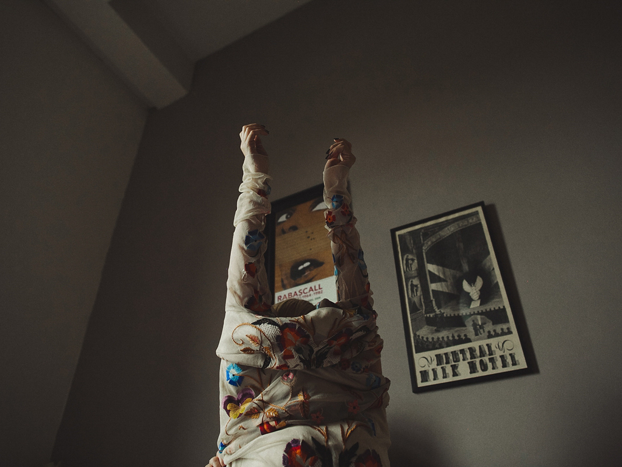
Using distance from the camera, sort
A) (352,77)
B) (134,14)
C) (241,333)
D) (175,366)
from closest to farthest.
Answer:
(241,333) < (175,366) < (352,77) < (134,14)

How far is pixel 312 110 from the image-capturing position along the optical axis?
224cm

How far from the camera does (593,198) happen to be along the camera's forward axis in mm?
1342

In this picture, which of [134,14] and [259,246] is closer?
[259,246]

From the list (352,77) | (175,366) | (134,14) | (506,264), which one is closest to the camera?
(506,264)

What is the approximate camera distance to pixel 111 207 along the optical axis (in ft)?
8.40

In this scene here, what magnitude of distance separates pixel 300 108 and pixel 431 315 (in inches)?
51.6

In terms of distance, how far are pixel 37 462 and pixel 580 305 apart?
2.09m

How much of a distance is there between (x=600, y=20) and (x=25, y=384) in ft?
8.60

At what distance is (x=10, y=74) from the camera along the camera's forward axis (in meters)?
2.19

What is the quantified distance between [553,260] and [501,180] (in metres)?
0.33

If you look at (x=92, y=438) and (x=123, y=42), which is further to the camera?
(x=123, y=42)

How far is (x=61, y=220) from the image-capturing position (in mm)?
2242

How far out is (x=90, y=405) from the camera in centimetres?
197

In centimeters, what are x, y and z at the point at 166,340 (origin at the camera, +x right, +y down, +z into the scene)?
(-61, 46, 195)

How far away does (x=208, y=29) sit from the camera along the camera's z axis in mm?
2890

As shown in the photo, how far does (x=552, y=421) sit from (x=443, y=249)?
573 millimetres

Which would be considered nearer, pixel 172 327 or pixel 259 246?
pixel 259 246

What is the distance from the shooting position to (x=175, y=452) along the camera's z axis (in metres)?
1.66

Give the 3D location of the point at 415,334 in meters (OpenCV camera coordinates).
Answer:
(0.33, 0.32, 1.43)

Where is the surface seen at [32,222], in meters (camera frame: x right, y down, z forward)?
(-1.27, -0.05, 2.10)

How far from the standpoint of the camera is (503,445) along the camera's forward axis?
1.16 meters

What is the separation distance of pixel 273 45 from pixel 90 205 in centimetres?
137
